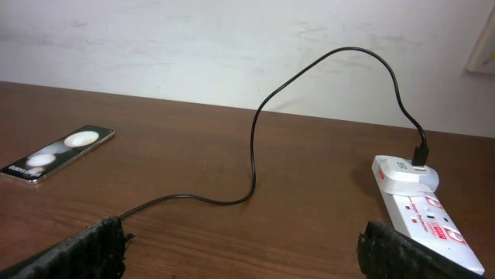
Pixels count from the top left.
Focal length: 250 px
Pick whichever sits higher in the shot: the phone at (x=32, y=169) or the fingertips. the phone at (x=32, y=169)
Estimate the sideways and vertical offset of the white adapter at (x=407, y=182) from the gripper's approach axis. right by 0.210 meters, down by 0.115 meters
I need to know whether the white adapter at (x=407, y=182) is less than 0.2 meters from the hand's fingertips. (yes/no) no
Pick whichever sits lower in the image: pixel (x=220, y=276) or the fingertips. pixel (x=220, y=276)
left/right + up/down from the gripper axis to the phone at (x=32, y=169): left by 0.326 meters, down by 0.128 meters
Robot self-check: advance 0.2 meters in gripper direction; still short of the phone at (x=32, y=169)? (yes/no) yes
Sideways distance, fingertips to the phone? left by 0.326 meters
